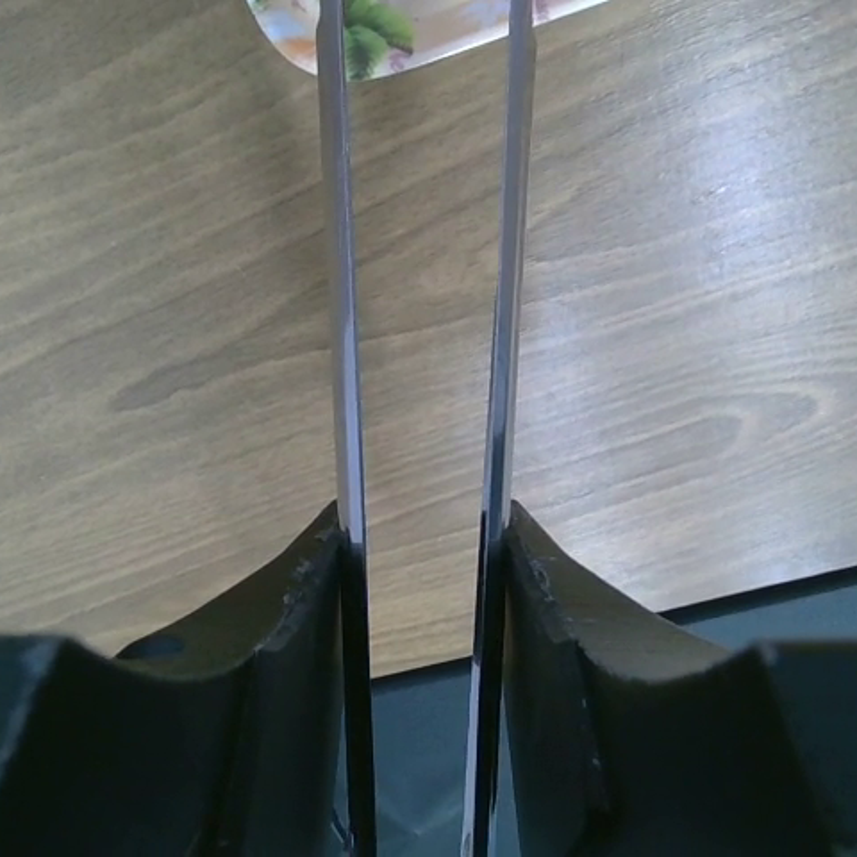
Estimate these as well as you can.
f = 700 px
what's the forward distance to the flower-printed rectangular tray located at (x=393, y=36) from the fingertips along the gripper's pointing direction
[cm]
Roughly 10.0 cm.
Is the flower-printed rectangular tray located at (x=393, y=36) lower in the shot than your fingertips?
No.
